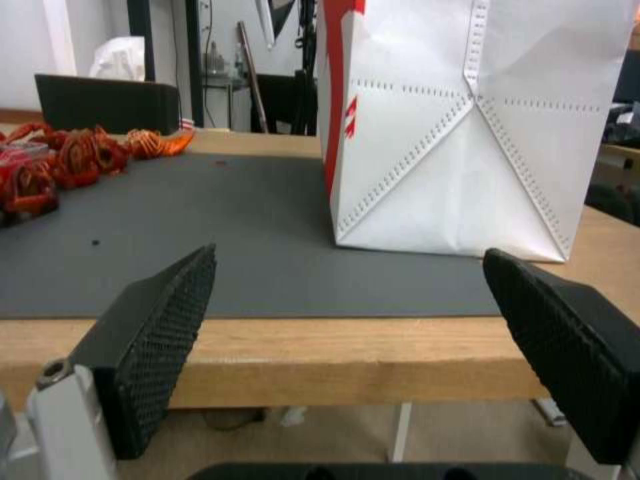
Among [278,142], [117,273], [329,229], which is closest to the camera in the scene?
[117,273]

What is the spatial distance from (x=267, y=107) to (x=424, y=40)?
2.638m

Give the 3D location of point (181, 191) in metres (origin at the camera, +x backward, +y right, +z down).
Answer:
(-0.367, -0.161, -0.044)

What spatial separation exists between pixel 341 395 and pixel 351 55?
168mm

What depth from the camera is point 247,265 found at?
0.229 metres

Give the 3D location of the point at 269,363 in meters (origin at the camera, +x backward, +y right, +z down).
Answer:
(-0.154, -0.025, 0.044)

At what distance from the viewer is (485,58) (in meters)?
0.225

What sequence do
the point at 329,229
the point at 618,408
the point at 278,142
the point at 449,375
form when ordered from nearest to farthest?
the point at 618,408
the point at 449,375
the point at 329,229
the point at 278,142

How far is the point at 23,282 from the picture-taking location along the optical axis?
202 millimetres

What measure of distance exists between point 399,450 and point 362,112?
0.981 m

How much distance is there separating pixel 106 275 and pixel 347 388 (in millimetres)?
169

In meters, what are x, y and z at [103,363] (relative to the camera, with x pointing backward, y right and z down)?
(-0.067, -0.046, 0.019)

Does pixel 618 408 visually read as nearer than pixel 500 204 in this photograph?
Yes

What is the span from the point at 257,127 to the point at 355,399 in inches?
107.05

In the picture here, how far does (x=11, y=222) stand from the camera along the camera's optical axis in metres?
0.273

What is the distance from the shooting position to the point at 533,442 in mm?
1131

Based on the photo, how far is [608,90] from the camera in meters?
0.230

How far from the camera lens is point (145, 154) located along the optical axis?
48.4 cm

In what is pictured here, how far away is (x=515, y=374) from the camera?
165mm

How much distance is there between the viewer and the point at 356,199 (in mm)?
246

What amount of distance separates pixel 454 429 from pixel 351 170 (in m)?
1.142

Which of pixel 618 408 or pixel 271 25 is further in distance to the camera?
pixel 271 25
